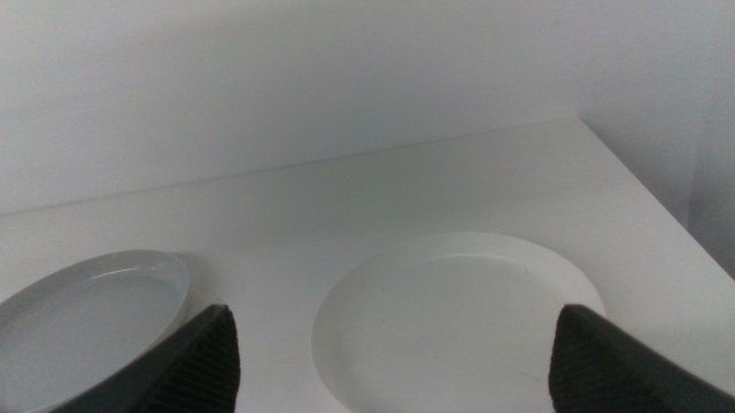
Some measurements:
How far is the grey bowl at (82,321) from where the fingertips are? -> 40.1 cm
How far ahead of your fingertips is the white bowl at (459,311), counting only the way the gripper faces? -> 21.3 cm
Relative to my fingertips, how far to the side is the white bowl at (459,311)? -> Right: 5.8 cm
